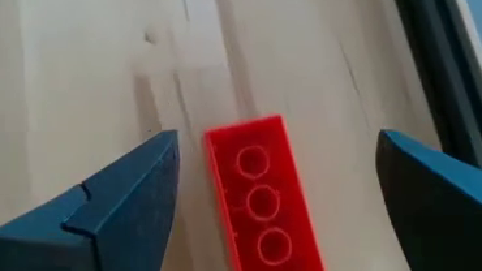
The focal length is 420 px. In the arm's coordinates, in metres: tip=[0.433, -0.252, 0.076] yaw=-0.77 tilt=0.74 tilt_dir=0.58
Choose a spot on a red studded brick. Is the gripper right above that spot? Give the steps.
Red studded brick: pixel (263, 209)
Going straight down, the gripper lands at: (240, 176)
Error right in the image ≈ 0.010 m
Error up in the image ≈ -0.011 m
Image right, in the arm's axes = (cos(yaw), sin(yaw)) = (cos(-0.77), sin(-0.77)) = (0.718, -0.696)
Image up, in the arm's axes = (-sin(yaw), cos(yaw)) = (0.696, 0.718)
Move = error right × image right + error up × image up = 0.010 × (0.718, -0.696) + (-0.011) × (0.696, 0.718) = (0.000, -0.015) m
Target = tip + move = (0.433, -0.252) + (0.000, -0.015) = (0.433, -0.267) m
Distance to move = √(0.000² + (-0.015)²) = 0.015 m
Lined up (within 0.02 m)? 0.015 < 0.02, so yes
